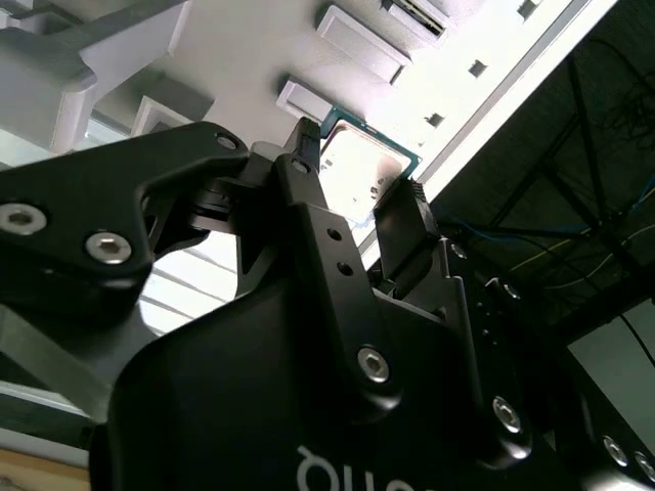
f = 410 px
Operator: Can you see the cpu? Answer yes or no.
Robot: Yes.
